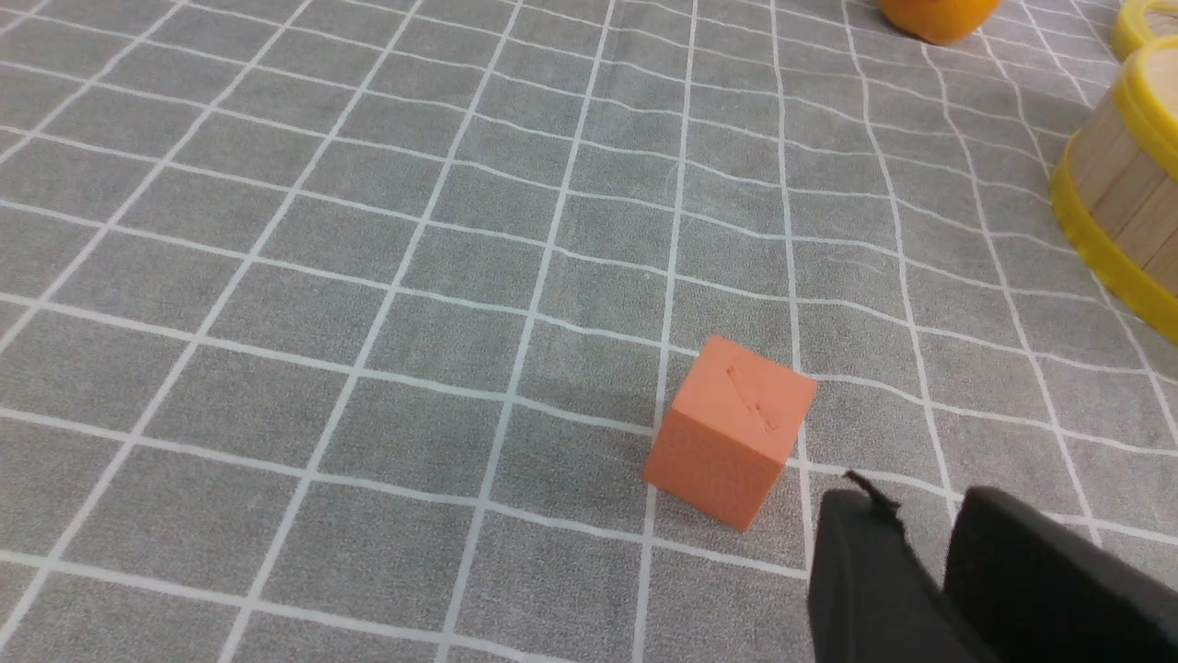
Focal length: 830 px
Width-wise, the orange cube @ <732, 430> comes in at 3.4cm.
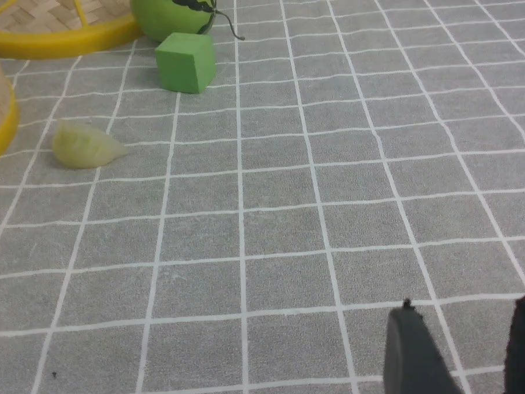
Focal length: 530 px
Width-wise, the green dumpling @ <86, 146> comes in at 2.8cm.
